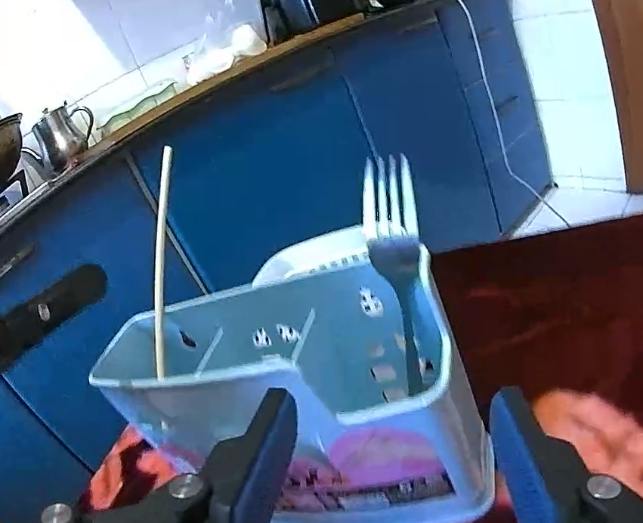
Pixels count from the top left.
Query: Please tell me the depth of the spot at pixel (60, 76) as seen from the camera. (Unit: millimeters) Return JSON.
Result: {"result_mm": 1004}
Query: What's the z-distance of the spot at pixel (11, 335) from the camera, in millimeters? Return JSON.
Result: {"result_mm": 141}
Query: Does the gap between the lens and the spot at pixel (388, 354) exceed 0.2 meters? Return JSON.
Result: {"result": true}
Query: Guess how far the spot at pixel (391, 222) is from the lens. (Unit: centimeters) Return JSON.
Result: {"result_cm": 20.1}
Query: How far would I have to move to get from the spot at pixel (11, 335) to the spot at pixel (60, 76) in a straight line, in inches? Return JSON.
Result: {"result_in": 45.5}
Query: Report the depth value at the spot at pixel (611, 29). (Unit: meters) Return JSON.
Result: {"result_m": 1.028}
